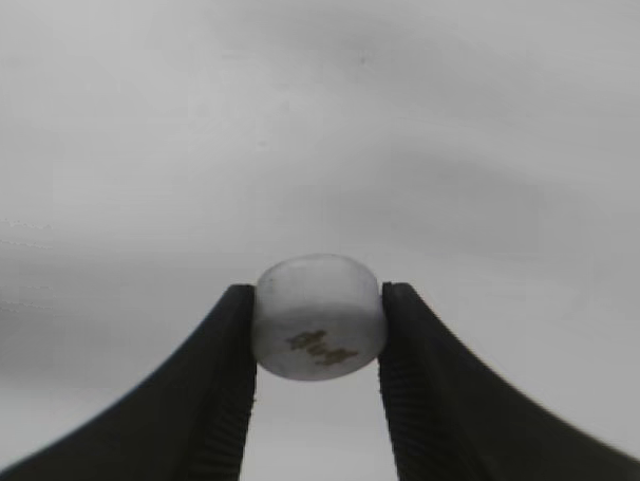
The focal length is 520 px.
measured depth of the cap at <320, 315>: 10 cm
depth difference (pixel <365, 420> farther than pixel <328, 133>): 8 cm
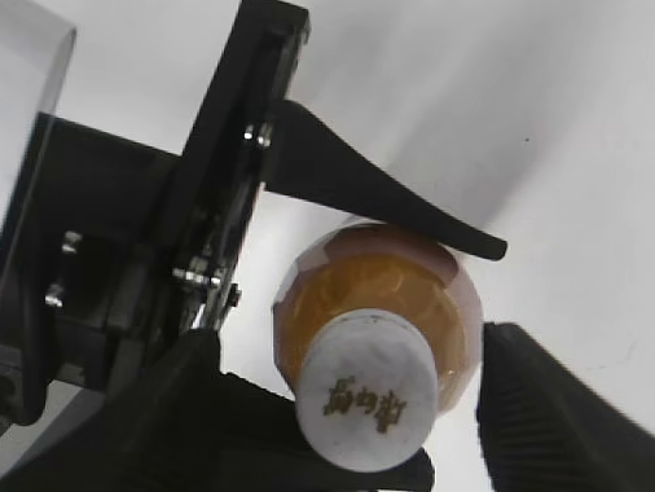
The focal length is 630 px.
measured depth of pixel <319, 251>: 18 cm
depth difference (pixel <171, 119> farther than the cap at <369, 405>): 22 cm
